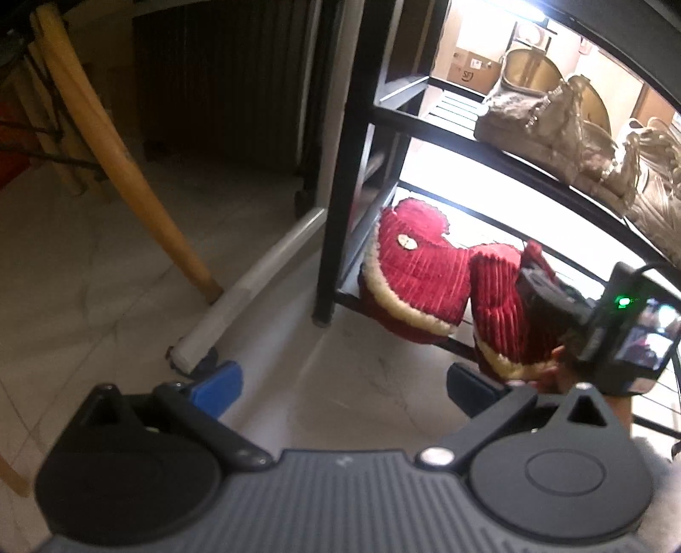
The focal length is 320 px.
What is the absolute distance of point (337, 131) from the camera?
311 mm

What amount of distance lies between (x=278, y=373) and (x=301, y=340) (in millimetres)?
51

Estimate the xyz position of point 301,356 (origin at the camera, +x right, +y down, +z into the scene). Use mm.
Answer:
(-48, 78, 350)

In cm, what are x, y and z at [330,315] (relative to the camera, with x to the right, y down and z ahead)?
(-1.5, 3.2, 36.5)

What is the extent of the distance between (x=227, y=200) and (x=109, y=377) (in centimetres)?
36.1

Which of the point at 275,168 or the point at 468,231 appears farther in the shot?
the point at 468,231

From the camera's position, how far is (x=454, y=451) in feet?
0.199

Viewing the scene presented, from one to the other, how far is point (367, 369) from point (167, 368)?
0.231 m

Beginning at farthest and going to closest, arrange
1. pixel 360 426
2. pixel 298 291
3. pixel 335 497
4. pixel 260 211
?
pixel 260 211
pixel 298 291
pixel 360 426
pixel 335 497

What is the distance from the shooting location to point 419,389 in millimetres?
345

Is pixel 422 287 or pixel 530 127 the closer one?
pixel 530 127

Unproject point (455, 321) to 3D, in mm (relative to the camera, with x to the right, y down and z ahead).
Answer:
(112, 34, 302)

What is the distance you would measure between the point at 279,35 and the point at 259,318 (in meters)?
0.359

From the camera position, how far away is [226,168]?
59.1 cm

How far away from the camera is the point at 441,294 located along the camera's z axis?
0.314 m

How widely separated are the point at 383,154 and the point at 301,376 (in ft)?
1.312

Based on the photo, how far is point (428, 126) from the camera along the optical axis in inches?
7.08

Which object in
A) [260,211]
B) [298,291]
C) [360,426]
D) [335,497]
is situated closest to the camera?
[335,497]

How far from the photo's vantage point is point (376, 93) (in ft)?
0.583

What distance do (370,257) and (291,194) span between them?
28.0cm

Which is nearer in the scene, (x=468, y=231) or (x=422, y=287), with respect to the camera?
(x=422, y=287)

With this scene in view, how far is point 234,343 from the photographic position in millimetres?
344

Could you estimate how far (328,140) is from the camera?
32.0 cm
